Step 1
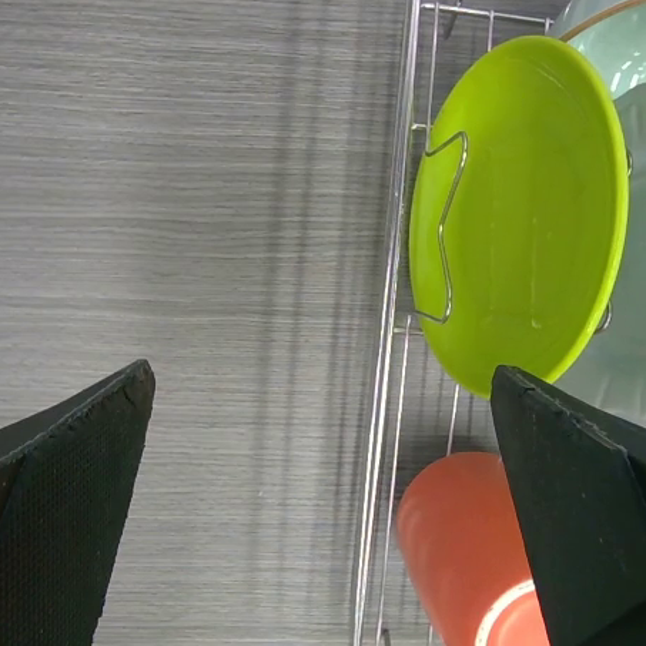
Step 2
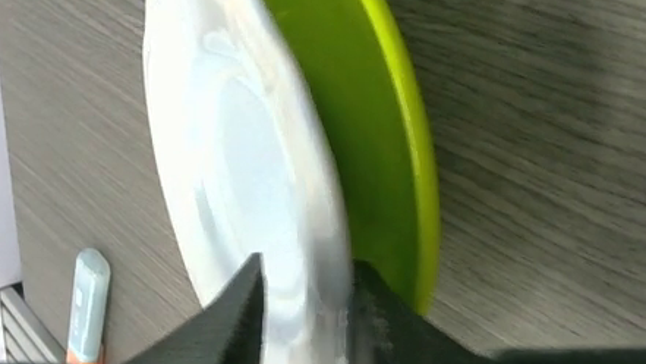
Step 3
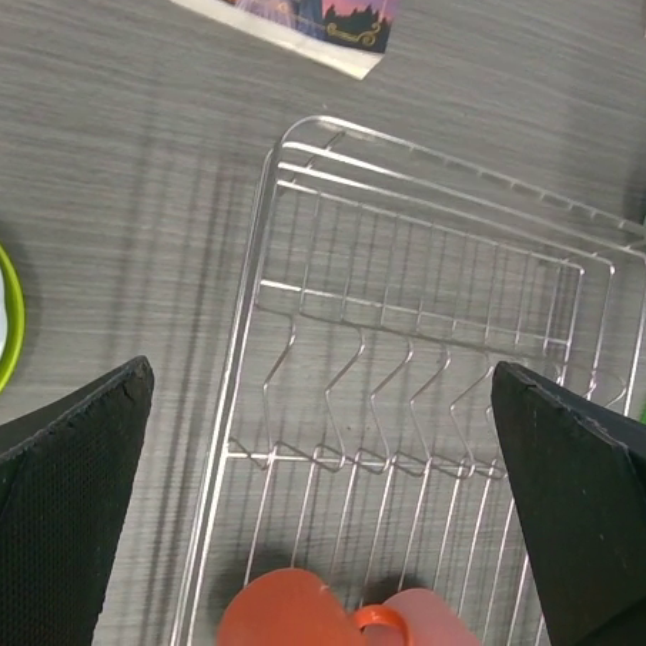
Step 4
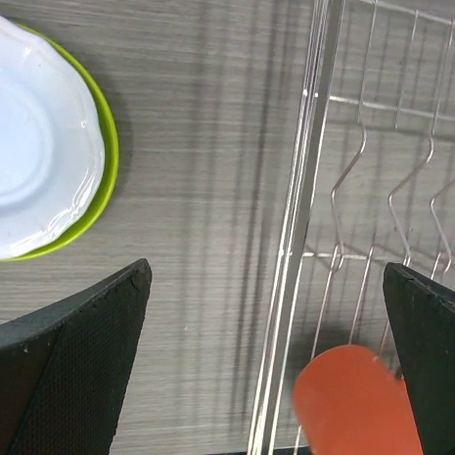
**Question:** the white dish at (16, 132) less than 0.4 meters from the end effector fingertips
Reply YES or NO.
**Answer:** YES

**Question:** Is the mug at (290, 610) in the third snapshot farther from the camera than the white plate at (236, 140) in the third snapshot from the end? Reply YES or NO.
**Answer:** YES

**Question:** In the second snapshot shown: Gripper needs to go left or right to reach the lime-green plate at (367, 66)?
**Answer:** right

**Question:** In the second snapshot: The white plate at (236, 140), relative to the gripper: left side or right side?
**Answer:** left

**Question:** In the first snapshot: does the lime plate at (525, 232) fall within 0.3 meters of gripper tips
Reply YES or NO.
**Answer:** YES

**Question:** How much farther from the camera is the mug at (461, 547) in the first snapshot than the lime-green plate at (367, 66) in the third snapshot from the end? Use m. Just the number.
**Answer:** 0.100

